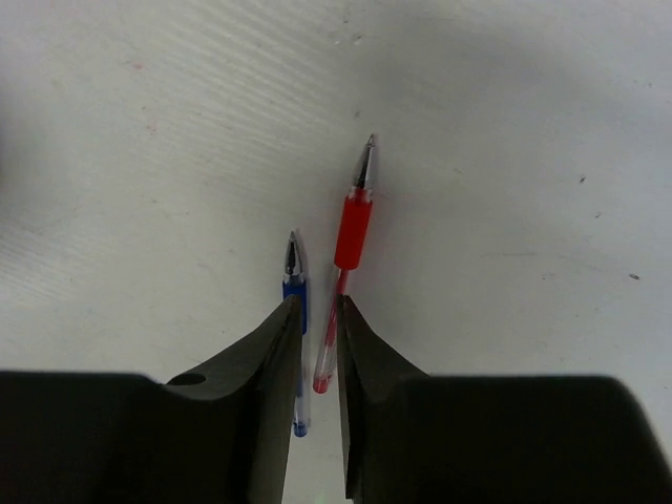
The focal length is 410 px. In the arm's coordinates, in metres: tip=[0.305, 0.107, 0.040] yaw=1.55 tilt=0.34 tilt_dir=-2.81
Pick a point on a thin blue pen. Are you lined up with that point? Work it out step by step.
Thin blue pen: pixel (295, 277)
Spot straight below the gripper: (330, 259)
Gap right in the image ≈ -0.015 m
Gap up in the image ≈ -0.008 m
Image right, in the arm's axes = (cos(yaw), sin(yaw)) = (cos(1.55), sin(1.55)) = (0.021, 1.000)
Image up, in the arm's axes = (-sin(yaw), cos(yaw)) = (-1.000, 0.021)
Move = gap right · image right + gap up · image up = -0.015 · (0.021, 1.000) + (-0.008) · (-1.000, 0.021) = (0.008, -0.015) m
New position = tip + move = (0.305, 0.107) + (0.008, -0.015) = (0.313, 0.092) m
Distance to move = √(0.008² + (-0.015)²) = 0.017 m
Lined up (within 0.02 m)? 0.017 < 0.02, so yes
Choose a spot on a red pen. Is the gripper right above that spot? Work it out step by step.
Red pen: pixel (358, 205)
Spot straight below the gripper: (330, 259)
Gap right in the image ≈ 0.012 m
Gap up in the image ≈ 0.029 m
Image right, in the arm's axes = (cos(yaw), sin(yaw)) = (cos(1.55), sin(1.55)) = (0.021, 1.000)
Image up, in the arm's axes = (-sin(yaw), cos(yaw)) = (-1.000, 0.021)
Move = gap right · image right + gap up · image up = 0.012 · (0.021, 1.000) + 0.029 · (-1.000, 0.021) = (-0.029, 0.013) m
New position = tip + move = (0.305, 0.107) + (-0.029, 0.013) = (0.276, 0.120) m
Distance to move = √((-0.029)² + 0.013²) = 0.032 m
Lined up (within 0.02 m)? 0.032 ≥ 0.02, so no
